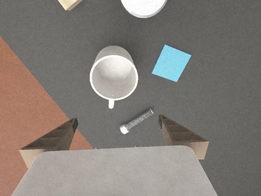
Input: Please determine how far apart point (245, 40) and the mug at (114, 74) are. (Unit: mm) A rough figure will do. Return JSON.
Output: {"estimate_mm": 300}
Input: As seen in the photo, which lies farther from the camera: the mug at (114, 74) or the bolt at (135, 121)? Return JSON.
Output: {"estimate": "bolt"}
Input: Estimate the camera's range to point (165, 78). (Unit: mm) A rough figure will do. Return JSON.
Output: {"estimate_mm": 363}
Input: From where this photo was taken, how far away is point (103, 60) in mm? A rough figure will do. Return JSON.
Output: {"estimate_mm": 326}
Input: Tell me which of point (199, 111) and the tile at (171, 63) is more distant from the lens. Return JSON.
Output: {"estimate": "point (199, 111)"}
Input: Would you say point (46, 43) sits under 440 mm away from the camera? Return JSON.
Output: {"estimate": true}
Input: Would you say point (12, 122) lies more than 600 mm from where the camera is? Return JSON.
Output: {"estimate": true}
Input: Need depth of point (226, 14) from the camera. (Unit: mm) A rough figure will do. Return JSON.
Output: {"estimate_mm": 309}
